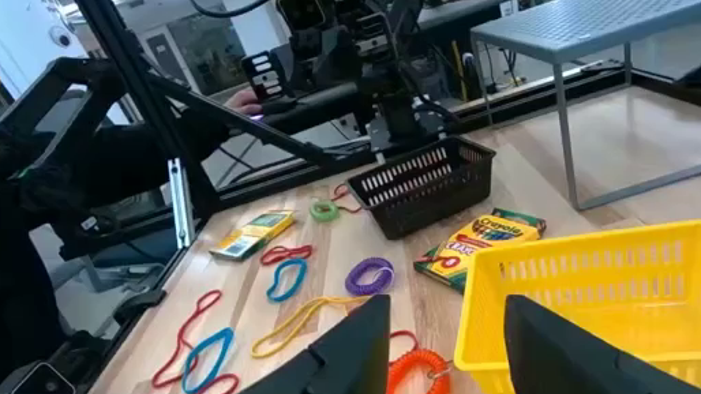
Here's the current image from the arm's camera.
<question>Say whether the arm needs to shift left or right to align with the yellow bin at <623, 310>.</question>
<answer>To bring the tool in line with the yellow bin at <623, 310>, nudge it right.</answer>
<question>What is the remaining forward travel for the fingers to reach the yellow bin at <623, 310> in millimetres?</question>
<answer>The along-axis distance from the fingertips to the yellow bin at <623, 310> works out to 172 mm.</answer>
